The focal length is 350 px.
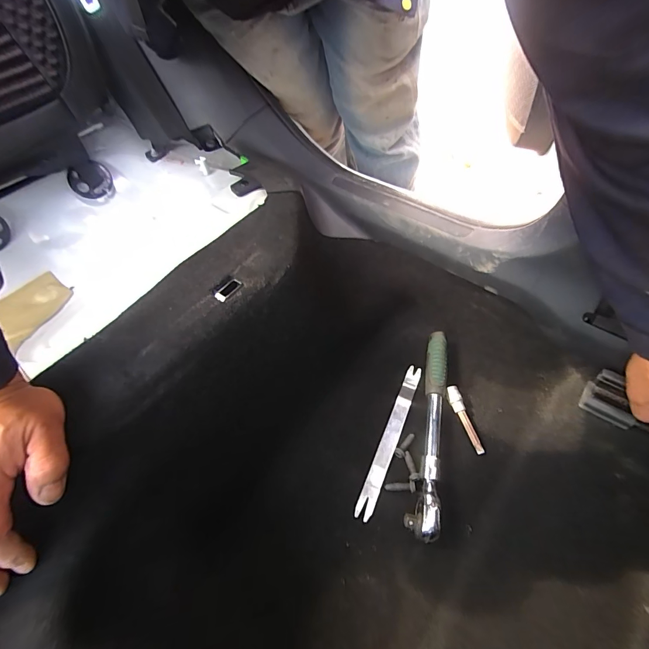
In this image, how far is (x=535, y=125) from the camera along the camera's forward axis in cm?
51.7

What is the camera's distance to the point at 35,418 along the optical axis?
11.29 inches

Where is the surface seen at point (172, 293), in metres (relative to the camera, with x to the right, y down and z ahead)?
(-0.176, -0.036, 0.399)

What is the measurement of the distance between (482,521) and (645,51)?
1.552ft

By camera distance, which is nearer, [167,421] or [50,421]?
[50,421]

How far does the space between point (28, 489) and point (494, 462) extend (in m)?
0.517

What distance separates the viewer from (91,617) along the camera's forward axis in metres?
0.280

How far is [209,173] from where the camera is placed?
0.641 metres

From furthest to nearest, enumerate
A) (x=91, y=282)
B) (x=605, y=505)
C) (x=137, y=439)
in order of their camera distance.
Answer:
(x=91, y=282), (x=605, y=505), (x=137, y=439)

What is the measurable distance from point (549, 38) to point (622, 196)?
13.7 centimetres

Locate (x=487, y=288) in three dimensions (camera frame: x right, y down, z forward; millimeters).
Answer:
(244, -54, 519)

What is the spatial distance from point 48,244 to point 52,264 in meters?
0.037

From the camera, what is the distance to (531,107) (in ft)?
1.692

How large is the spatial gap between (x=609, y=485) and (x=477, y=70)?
133.6 centimetres

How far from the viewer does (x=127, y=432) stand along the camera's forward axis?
330mm

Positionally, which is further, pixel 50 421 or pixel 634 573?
pixel 634 573

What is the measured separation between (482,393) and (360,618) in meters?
0.343

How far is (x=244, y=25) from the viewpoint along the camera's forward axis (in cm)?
53.4

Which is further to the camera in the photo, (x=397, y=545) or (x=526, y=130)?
(x=526, y=130)

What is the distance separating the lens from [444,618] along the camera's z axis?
0.393 meters

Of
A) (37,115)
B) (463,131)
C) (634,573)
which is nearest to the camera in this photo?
(634,573)

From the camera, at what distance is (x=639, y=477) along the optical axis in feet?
1.451

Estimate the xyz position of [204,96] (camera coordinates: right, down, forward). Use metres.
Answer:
(-0.208, -0.397, 0.602)
